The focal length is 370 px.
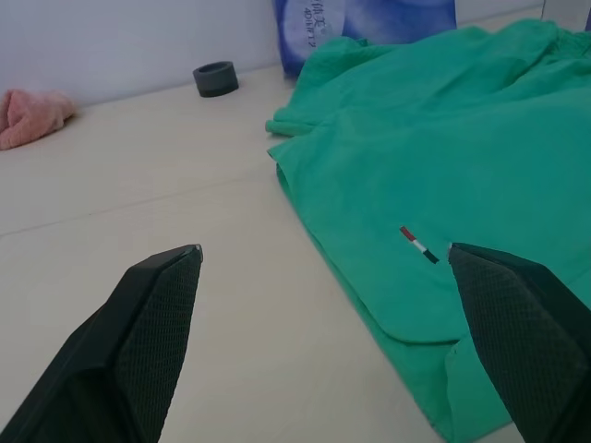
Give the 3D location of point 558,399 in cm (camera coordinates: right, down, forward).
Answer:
(4.5, 3.0, 6.1)

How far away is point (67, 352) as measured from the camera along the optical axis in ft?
0.197

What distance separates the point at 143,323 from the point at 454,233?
0.189 meters

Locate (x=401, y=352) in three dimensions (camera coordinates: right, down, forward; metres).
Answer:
(0.049, 0.060, 0.169)

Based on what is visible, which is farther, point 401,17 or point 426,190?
point 401,17

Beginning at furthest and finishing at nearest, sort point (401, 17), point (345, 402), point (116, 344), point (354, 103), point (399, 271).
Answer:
point (401, 17) > point (354, 103) > point (399, 271) > point (345, 402) > point (116, 344)

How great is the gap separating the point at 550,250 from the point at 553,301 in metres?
0.143

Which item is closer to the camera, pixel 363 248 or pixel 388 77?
pixel 363 248

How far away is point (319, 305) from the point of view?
20.6cm

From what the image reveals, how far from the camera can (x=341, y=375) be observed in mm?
171

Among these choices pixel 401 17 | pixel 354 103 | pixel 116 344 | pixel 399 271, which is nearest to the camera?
pixel 116 344

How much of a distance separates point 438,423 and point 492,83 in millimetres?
336

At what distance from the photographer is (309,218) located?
0.261 metres

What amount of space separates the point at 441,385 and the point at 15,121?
63.5 centimetres

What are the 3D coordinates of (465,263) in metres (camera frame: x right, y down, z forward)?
(0.044, 0.010, 0.093)

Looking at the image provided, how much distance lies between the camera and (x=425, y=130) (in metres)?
0.264

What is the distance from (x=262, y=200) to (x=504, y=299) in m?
0.244

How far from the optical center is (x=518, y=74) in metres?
0.361

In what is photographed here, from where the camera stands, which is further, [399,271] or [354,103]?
[354,103]

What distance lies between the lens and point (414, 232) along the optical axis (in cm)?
22.4

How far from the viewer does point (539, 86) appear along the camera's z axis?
315 millimetres

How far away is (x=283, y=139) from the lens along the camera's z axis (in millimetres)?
391

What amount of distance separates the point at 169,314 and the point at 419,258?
0.163 metres
